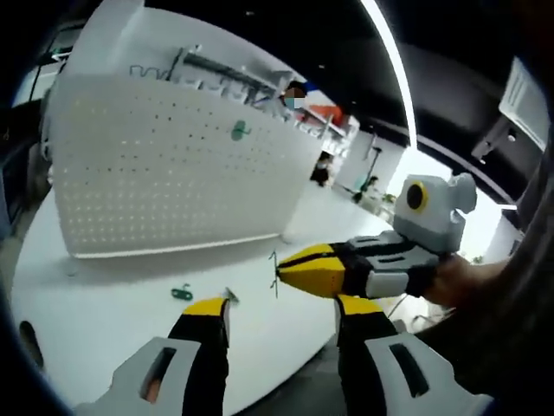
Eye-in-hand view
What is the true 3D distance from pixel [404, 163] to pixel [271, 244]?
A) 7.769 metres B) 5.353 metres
B
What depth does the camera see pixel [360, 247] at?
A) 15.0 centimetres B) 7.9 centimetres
A
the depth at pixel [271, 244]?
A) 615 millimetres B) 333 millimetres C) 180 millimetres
A
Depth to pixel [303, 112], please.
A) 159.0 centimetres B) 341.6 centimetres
B
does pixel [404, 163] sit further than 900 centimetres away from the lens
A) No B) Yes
A
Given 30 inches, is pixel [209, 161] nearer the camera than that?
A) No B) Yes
B
